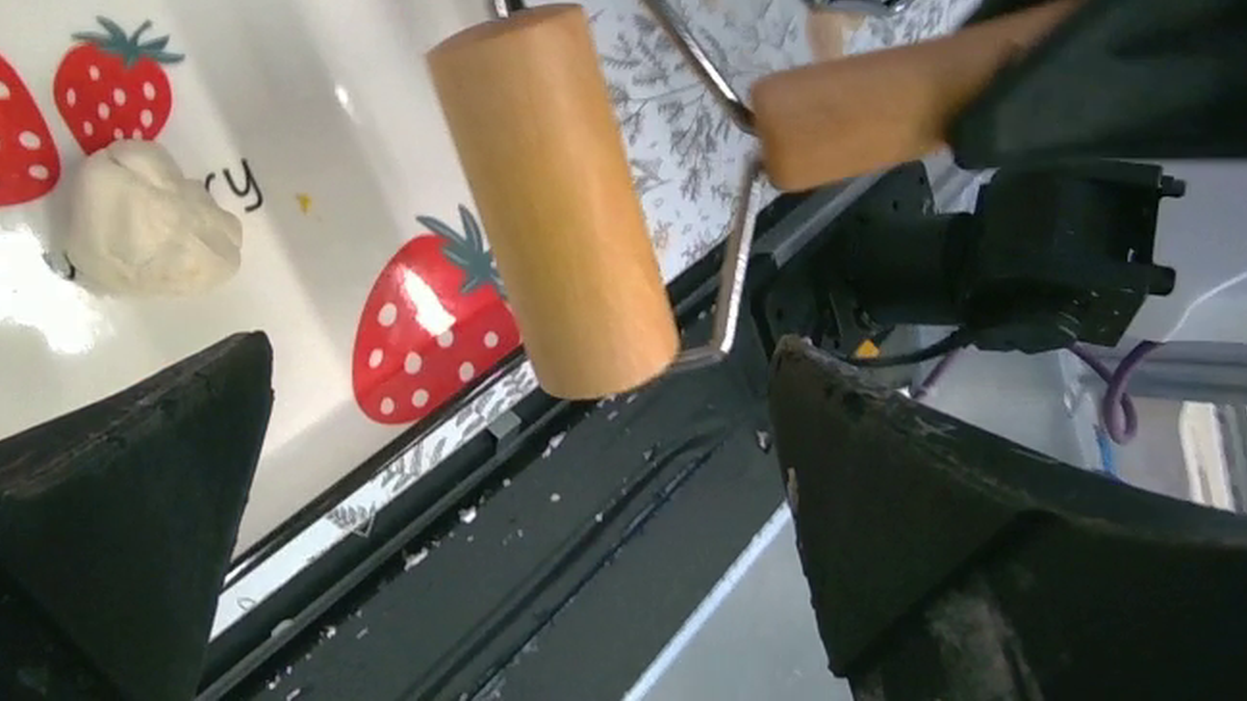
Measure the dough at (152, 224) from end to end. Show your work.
Actual span ≈ 4.1 cm
Opposite edges: (152, 143), (152, 293)
Span in the image = 293 - 143 = 150 px
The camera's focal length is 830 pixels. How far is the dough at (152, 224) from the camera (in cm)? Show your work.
Depth = focal length × actual span / span in the image = 830 × 4.1 / 150 = 22.7 cm
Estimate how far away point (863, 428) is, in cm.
10.5
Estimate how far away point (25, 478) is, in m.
0.081
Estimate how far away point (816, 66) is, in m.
0.191
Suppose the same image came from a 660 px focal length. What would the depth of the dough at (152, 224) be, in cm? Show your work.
Depth = focal length × actual span / span in the image = 660 × 4.1 / 150 = 18.0 cm
